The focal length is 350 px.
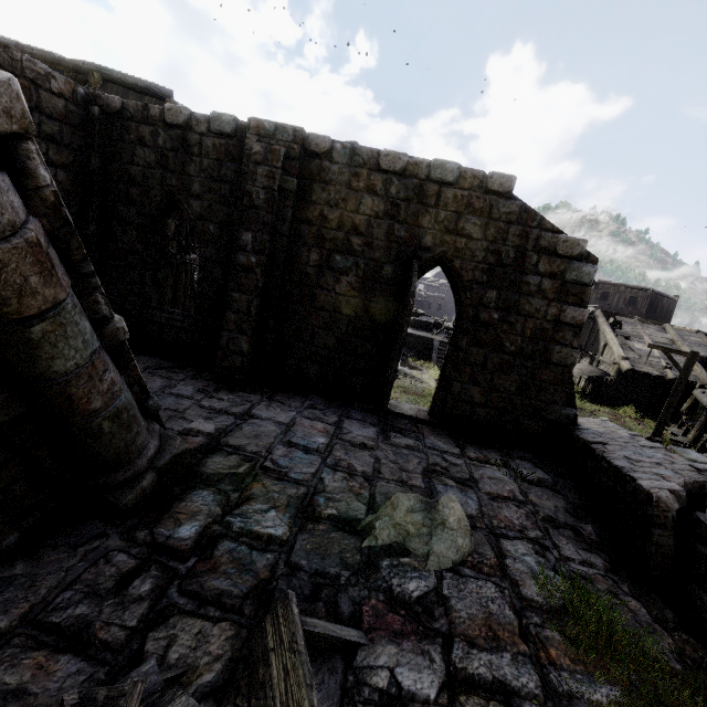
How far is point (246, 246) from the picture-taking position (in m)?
8.09

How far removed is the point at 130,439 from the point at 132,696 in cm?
252

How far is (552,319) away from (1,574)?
9.70m

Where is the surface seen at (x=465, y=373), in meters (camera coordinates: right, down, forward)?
(2.76, 0.50, 8.70)

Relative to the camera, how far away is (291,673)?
270cm

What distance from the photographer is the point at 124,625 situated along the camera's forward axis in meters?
3.16

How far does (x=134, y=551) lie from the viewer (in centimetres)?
385

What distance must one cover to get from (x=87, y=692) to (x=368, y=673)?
7.19 feet

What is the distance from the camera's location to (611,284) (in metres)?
35.5

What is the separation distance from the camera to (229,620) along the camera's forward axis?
3393mm

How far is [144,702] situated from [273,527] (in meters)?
2.25

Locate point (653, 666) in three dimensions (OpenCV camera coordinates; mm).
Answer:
(3235, 3378, 3812)

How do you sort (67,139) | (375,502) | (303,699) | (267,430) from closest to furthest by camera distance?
1. (303,699)
2. (375,502)
3. (267,430)
4. (67,139)

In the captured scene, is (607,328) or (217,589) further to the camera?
(607,328)

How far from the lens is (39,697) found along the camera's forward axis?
260 cm

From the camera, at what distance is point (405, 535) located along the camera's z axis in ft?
16.0

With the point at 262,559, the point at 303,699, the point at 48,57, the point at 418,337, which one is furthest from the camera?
the point at 418,337

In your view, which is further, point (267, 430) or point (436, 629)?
point (267, 430)

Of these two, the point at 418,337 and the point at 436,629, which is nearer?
the point at 436,629

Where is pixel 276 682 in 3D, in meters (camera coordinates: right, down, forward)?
(-0.60, 2.55, 2.75)

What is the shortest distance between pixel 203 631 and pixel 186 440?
3.30m

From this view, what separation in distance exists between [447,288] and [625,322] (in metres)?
32.0

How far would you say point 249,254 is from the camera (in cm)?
811
